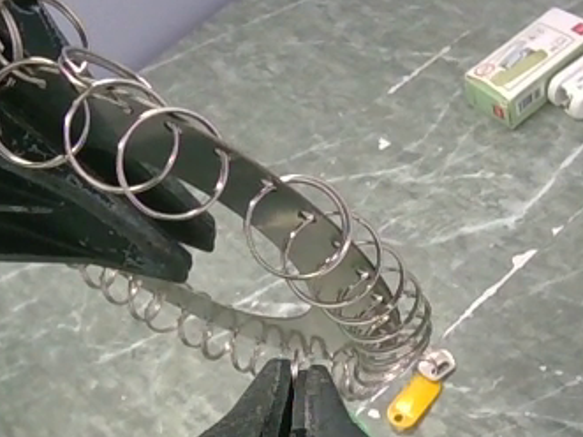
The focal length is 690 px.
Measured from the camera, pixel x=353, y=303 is 16.3 cm away.
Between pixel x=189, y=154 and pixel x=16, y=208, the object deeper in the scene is pixel x=16, y=208.
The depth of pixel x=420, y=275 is 54.0 cm.
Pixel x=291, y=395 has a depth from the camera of 12.1 cm.
